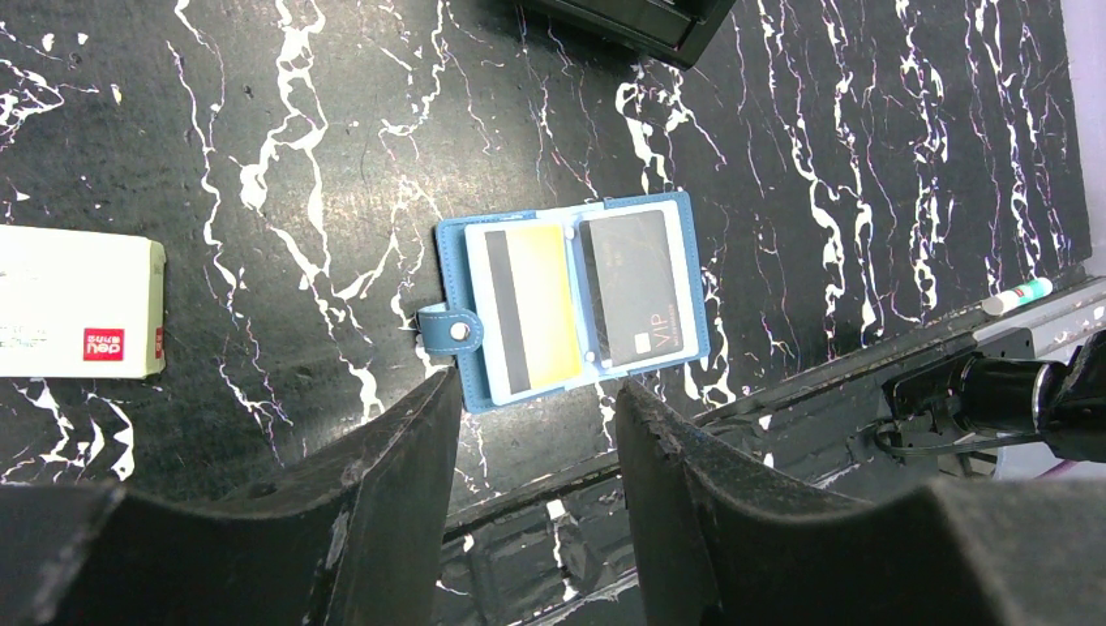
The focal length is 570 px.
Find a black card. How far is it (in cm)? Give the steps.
Position in the image: (627, 253)
Endpoints: (620, 216), (644, 359)
Size in the image = sqrt((644 - 620)^2 + (359 - 216)^2) = 145 px
True size: about 8.4 cm
Distance = focal length * true size / size in the image = 570 * 8.4 / 145 = 33.0 cm
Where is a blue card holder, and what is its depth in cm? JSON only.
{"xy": [450, 326], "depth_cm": 26.9}
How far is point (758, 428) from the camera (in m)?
0.39
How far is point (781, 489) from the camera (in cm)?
7.4
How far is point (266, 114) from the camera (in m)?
0.26
